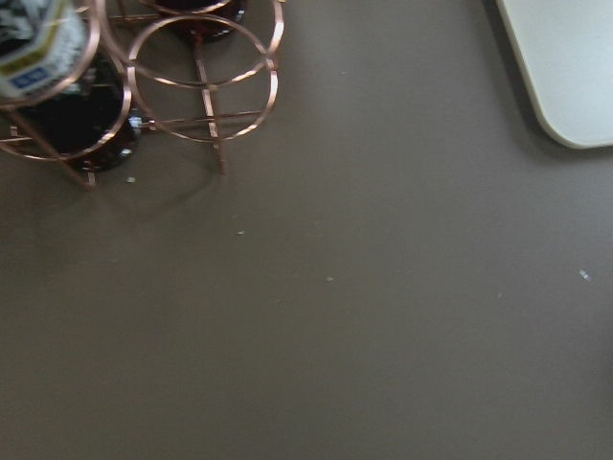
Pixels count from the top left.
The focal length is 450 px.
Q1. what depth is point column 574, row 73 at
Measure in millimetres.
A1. Its depth is about 397 millimeters.

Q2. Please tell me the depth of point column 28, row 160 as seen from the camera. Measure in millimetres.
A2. Its depth is about 301 millimeters.

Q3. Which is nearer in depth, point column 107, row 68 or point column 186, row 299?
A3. Should be point column 107, row 68.

